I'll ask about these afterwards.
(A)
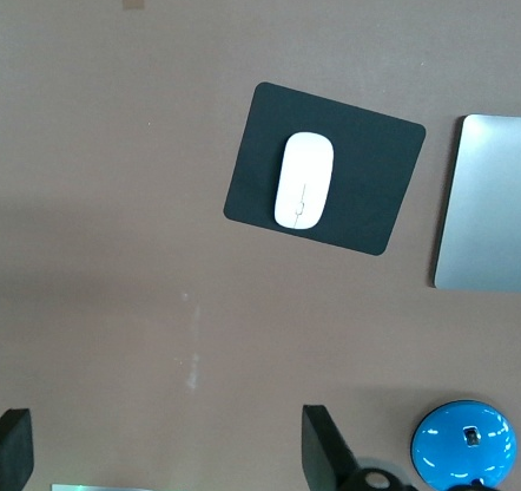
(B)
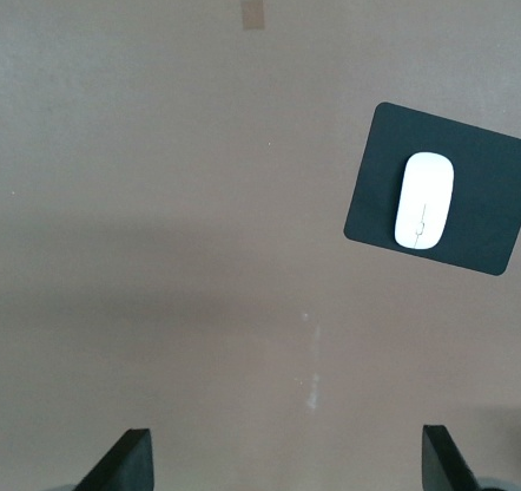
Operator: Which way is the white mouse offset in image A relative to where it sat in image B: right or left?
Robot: Left
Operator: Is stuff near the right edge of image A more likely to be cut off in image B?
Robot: Yes
